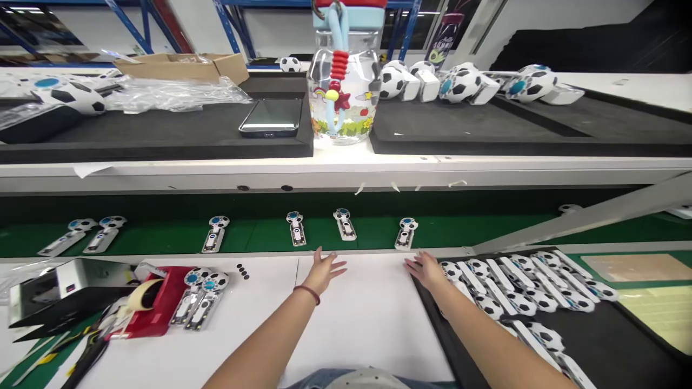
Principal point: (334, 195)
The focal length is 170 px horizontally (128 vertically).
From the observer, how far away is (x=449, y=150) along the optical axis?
0.716 feet

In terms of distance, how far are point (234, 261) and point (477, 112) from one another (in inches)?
33.18

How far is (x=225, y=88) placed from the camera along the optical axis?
319 mm

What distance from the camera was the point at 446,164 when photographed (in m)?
0.22

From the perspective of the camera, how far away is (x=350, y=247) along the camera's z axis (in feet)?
2.11

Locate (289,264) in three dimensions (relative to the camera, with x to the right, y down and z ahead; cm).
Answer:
(-15.3, 31.2, 58.0)

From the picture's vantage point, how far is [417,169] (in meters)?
0.21

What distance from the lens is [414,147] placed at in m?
0.22

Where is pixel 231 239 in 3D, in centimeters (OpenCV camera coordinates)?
(-40.1, 22.7, 65.8)

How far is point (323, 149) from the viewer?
231 millimetres

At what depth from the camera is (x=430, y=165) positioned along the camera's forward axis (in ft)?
0.70

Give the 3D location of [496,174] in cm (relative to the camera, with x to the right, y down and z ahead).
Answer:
(23.8, -4.1, 25.0)

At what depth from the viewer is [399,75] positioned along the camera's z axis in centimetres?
32.0
